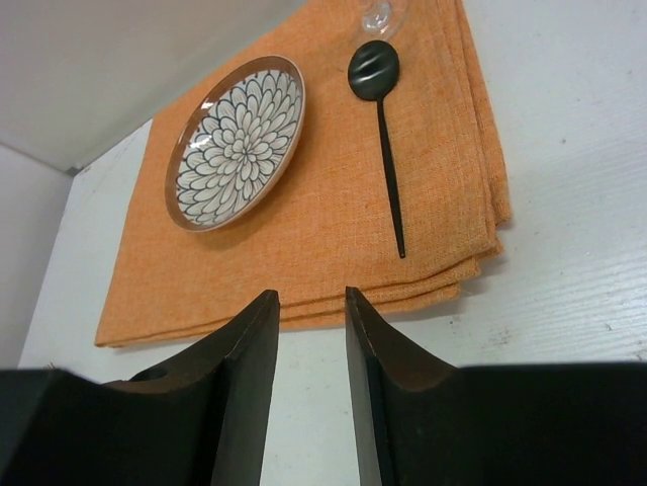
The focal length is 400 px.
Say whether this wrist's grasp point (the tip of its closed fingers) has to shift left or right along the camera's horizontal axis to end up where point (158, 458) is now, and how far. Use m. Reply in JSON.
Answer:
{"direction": "left", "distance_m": 0.017}

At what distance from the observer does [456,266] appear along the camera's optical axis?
0.800 ft

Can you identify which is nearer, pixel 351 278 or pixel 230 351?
pixel 230 351

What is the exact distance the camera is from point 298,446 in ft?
0.953

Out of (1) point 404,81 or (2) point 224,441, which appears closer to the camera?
(2) point 224,441

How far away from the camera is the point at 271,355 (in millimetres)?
128

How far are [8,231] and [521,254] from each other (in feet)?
2.884

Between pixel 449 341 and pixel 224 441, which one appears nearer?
pixel 224 441

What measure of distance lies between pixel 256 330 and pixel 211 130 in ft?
1.400

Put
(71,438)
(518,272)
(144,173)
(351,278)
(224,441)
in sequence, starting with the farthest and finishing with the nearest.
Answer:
(144,173) → (351,278) → (518,272) → (224,441) → (71,438)

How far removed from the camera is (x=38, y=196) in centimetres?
80.8

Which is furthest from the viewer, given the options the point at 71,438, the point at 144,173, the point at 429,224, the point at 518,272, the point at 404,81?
the point at 144,173

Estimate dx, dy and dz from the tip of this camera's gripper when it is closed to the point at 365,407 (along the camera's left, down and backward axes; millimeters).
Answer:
(-13, 11, 74)

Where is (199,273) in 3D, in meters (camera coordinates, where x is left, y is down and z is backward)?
(0.131, 0.029, -0.417)

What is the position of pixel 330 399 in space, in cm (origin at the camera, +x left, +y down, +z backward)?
(-0.3, 11.1, -29.0)

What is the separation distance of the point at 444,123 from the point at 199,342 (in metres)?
0.255

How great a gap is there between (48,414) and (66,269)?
754 mm

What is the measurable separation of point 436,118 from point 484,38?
0.087 metres

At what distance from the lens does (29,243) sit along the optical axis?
0.771 meters

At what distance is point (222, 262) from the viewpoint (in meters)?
0.400

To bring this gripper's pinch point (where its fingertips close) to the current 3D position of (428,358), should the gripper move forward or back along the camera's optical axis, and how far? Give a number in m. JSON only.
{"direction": "back", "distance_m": 0.067}

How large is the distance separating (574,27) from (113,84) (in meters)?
0.627

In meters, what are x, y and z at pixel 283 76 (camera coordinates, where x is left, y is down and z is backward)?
(0.043, -0.175, -0.411)

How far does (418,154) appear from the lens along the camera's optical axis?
300 mm

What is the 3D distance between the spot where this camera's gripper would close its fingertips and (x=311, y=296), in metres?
0.156

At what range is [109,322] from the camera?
1.478ft

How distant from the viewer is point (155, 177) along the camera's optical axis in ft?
1.771
